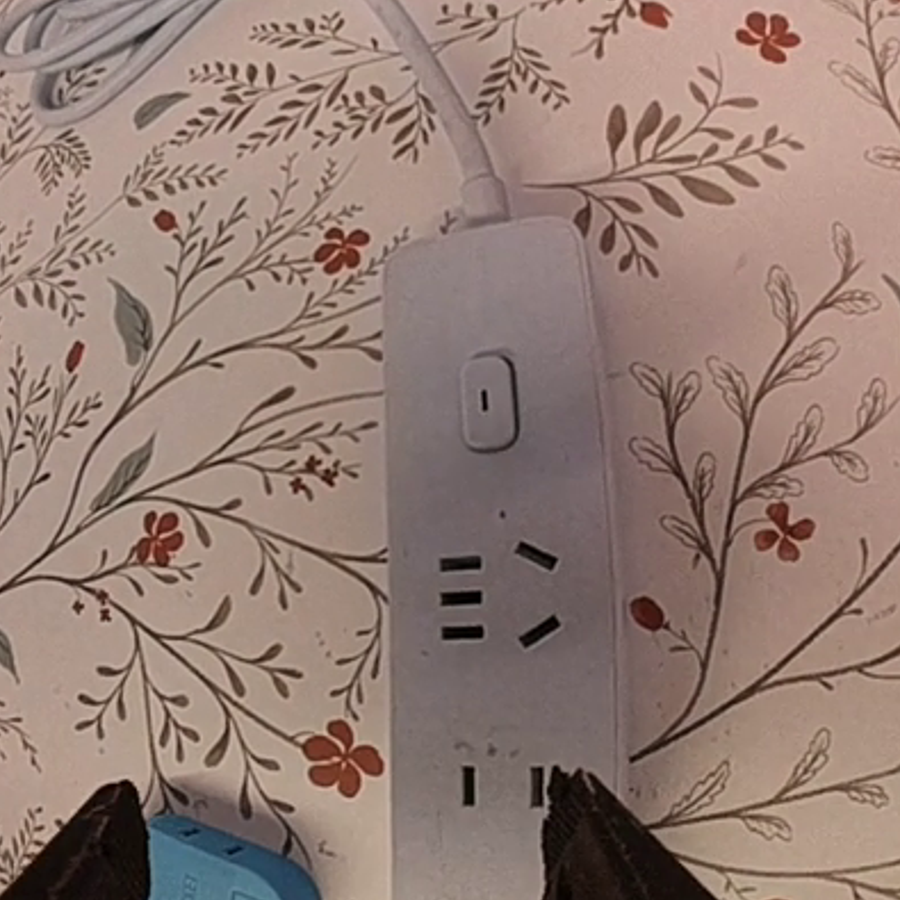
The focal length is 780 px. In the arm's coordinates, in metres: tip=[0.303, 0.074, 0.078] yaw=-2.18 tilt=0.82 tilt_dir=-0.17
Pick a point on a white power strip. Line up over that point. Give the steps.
White power strip: pixel (502, 586)
Where the gripper would land: (446, 768)
Error right in the picture ≈ 0.012 m
Error up in the picture ≈ 0.032 m
Picture right, in the arm's axes = (cos(yaw), sin(yaw)) = (cos(-2.18), sin(-2.18)) = (-0.572, -0.820)
Picture up, in the arm's axes = (-sin(yaw), cos(yaw)) = (0.820, -0.572)
Move = error right · picture right + error up · picture up = 0.012 · (-0.572, -0.820) + 0.032 · (0.820, -0.572) = (0.019, -0.028) m
Goal = tip + move = (0.303, 0.074) + (0.019, -0.028) = (0.322, 0.046) m
Distance to move = √(0.019² + (-0.028)²) = 0.034 m
Already lined up (within 0.02 m)? 0.034 ≥ 0.02, so no
